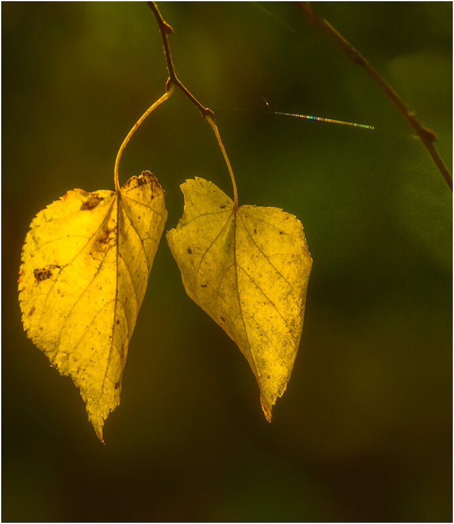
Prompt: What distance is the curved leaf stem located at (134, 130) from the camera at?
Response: 19.2 cm

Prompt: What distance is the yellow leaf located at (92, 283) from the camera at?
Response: 19.2 cm

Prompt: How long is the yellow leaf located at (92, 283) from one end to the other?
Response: 6.8 cm

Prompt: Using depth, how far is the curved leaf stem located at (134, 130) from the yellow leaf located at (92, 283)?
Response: 4.4 cm

